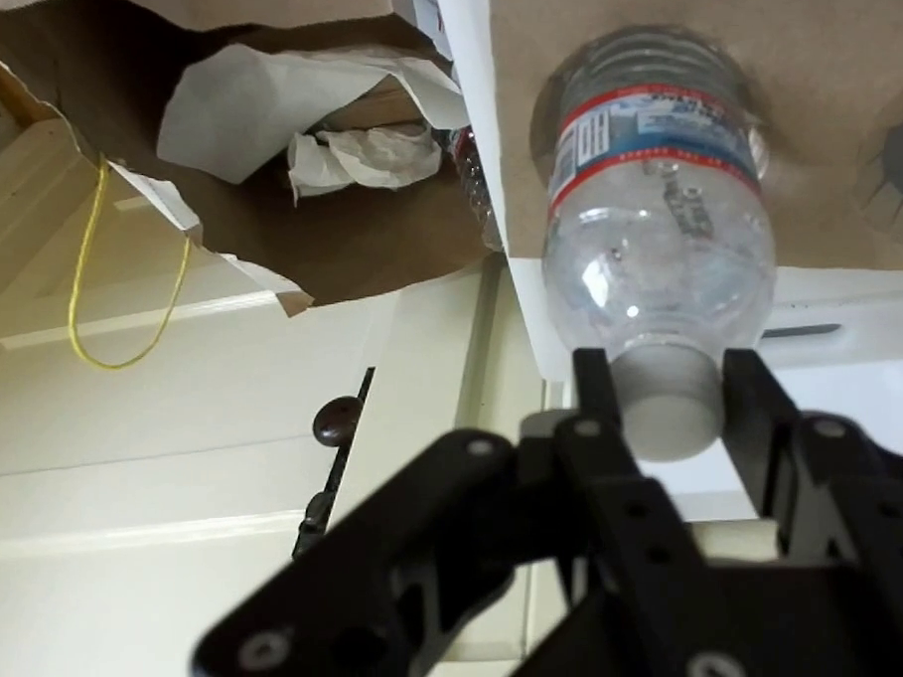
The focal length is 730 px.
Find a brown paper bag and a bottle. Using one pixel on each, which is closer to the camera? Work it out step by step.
Brown paper bag: pixel (98, 47), depth: about 46.3 cm
Bottle: pixel (659, 257), depth: about 17.1 cm
Depths: 17.1 < 46.3
Answer: bottle
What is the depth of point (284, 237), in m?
0.611
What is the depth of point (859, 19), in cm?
21.7
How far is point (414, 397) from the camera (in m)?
0.609
